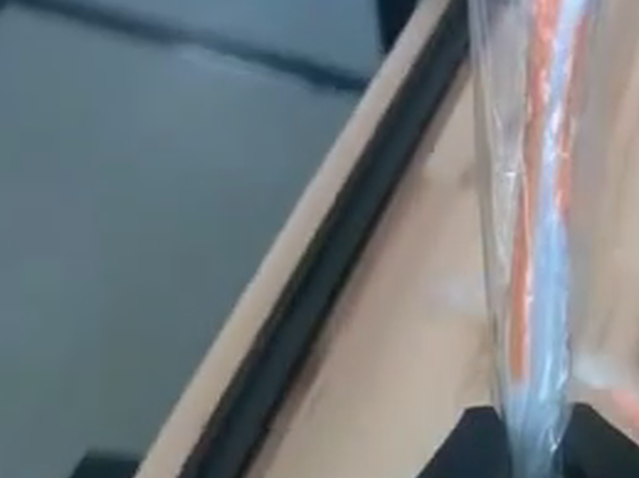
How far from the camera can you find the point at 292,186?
154.3 centimetres

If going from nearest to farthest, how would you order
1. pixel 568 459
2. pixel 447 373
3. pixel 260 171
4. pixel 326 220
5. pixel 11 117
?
pixel 568 459 → pixel 447 373 → pixel 326 220 → pixel 260 171 → pixel 11 117

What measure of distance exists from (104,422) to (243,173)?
20.91 inches

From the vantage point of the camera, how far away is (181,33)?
185.6 cm

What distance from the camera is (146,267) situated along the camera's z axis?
1482 mm

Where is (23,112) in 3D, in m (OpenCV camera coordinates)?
(-0.590, -0.255, 1.771)

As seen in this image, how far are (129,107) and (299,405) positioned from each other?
146.6cm

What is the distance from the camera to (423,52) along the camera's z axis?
1.510 feet

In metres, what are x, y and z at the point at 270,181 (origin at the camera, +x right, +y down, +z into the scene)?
(-0.086, -0.107, 1.560)

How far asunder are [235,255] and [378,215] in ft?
3.507

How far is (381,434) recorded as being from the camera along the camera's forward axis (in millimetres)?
343

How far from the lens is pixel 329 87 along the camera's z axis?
1.692 m

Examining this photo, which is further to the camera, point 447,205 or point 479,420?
point 447,205

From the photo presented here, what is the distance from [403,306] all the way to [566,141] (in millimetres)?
272

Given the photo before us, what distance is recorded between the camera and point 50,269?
151.3cm

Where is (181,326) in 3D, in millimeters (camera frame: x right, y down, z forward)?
(-224, 149, 1393)

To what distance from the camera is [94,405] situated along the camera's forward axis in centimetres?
132.9

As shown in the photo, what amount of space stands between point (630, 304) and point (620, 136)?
10.7 cm

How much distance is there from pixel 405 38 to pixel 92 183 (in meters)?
1.241

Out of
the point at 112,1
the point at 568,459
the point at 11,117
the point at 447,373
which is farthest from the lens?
the point at 112,1

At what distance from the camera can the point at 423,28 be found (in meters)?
0.473

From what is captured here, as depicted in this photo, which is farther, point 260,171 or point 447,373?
point 260,171

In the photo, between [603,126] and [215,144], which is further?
[215,144]
